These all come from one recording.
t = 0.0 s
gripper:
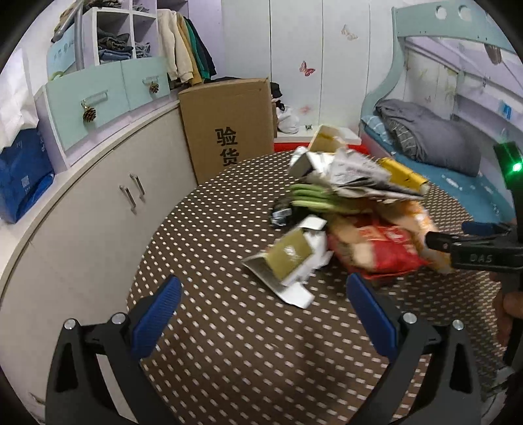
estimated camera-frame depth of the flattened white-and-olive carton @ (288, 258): 7.3 in
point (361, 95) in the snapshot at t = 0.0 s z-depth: 52.2 in
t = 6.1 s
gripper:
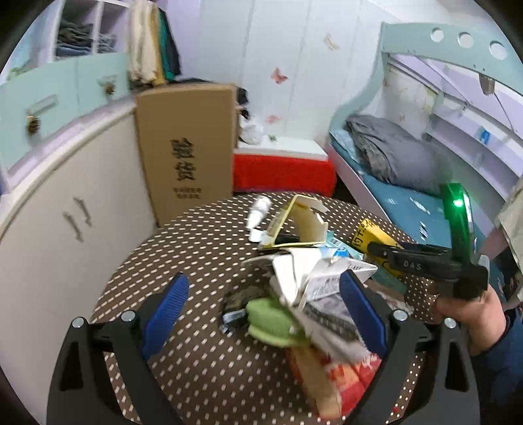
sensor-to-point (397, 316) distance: 2.5 in
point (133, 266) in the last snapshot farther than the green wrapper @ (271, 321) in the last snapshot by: 3.2 in
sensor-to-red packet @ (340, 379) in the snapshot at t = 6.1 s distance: 4.2 in
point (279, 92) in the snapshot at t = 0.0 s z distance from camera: 51.2 in
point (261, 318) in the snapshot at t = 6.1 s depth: 5.6 in
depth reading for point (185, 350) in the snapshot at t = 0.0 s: 5.7 in
